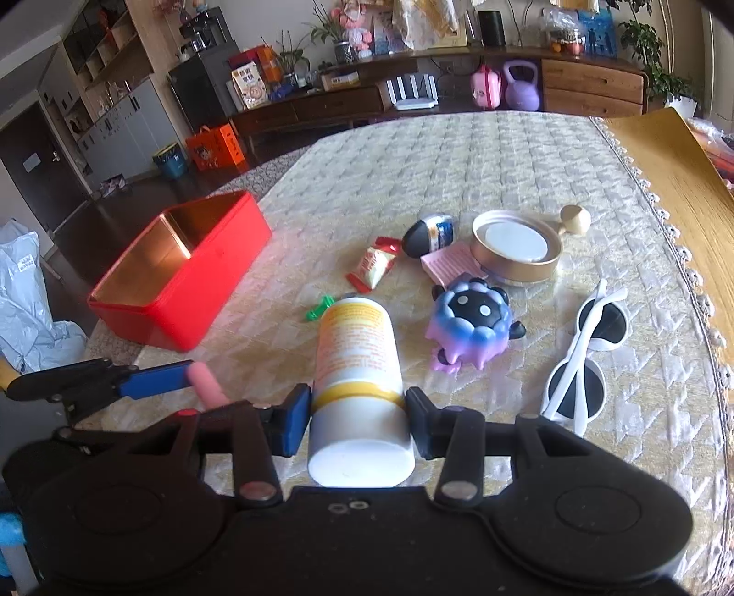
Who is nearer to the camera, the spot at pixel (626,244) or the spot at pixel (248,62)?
spot at pixel (626,244)

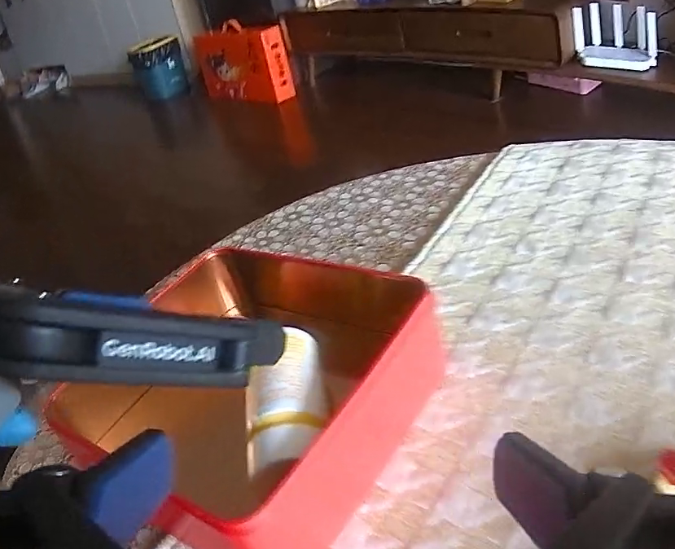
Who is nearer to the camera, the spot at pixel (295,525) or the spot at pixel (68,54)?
spot at pixel (295,525)

